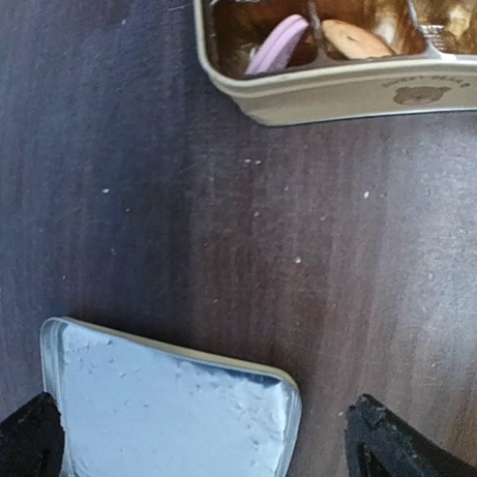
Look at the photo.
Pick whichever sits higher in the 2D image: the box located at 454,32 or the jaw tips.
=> In the 2D image, the box located at 454,32 appears higher than the jaw tips.
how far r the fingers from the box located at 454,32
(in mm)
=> It's 195 mm.
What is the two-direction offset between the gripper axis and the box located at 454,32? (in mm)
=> The gripper should go 119 mm right and 129 mm up.
